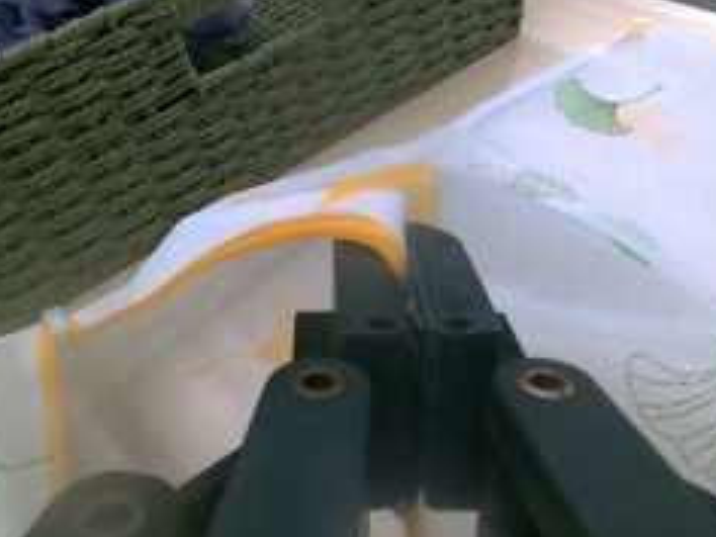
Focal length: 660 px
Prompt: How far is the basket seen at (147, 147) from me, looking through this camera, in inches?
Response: 12.1 inches

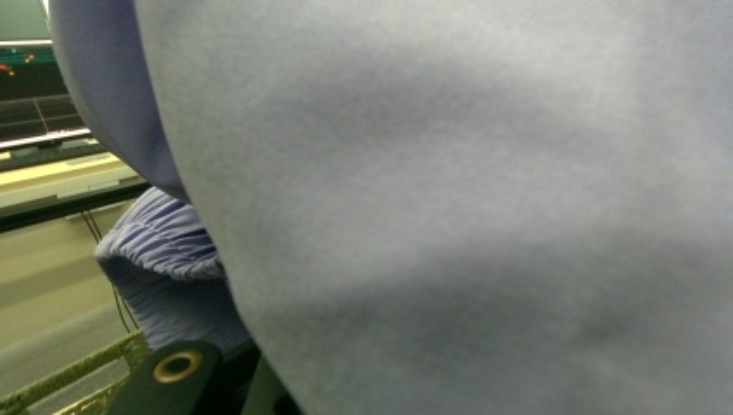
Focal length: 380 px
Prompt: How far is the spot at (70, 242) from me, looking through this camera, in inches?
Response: 48.8 inches

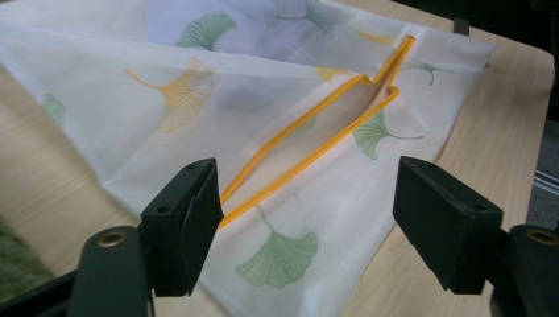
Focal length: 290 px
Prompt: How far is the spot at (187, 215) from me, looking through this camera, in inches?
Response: 2.9 inches

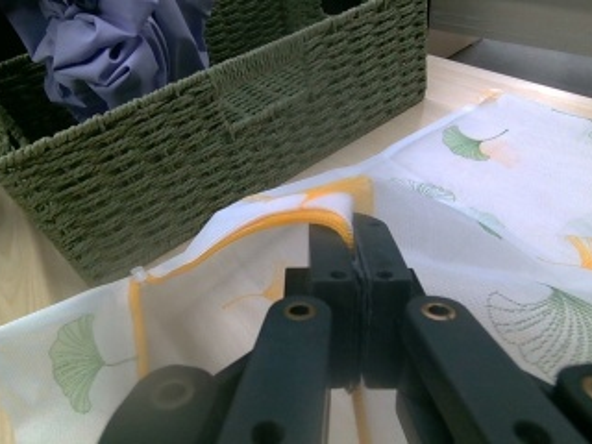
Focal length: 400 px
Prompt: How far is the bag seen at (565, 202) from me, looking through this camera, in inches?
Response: 11.3 inches

